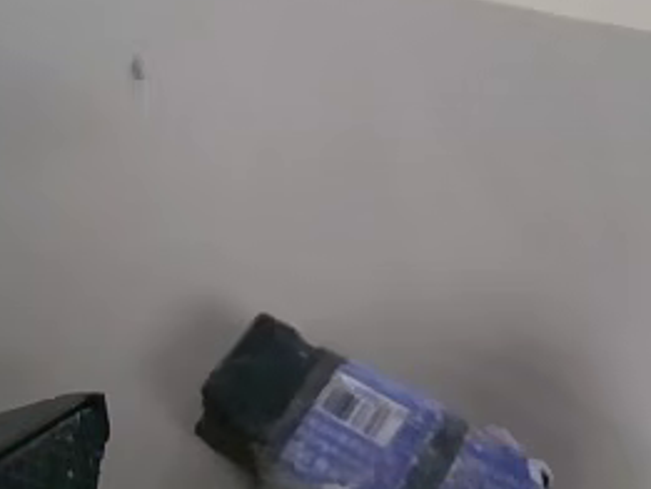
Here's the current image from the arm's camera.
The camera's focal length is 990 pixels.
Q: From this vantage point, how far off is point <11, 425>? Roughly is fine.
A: That's 3 in.
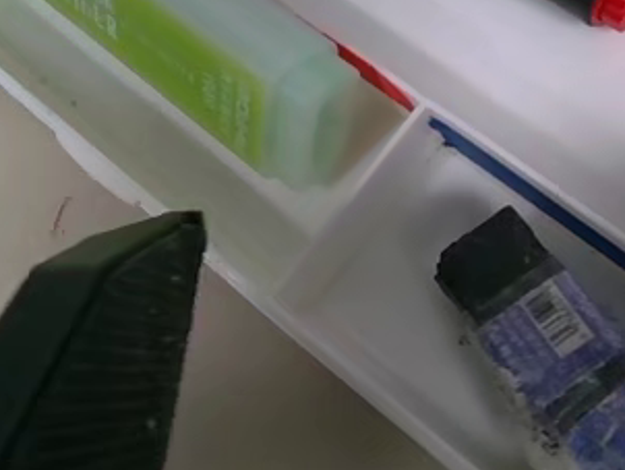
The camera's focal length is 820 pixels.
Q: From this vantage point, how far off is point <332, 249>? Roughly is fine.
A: That's 5 in.
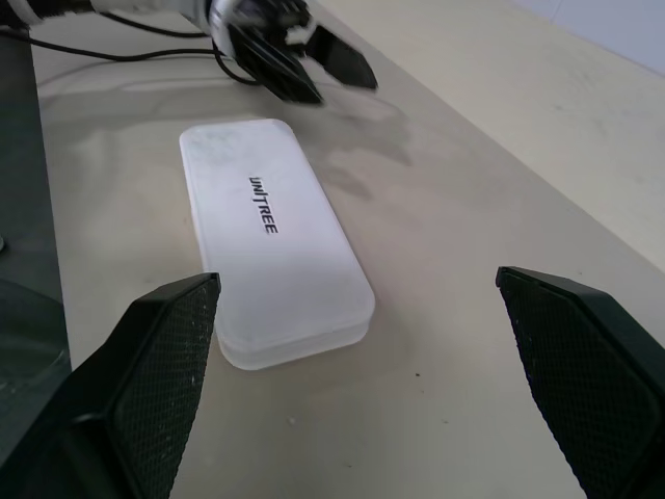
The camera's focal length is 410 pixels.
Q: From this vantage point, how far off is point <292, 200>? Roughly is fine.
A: That's 10 in.
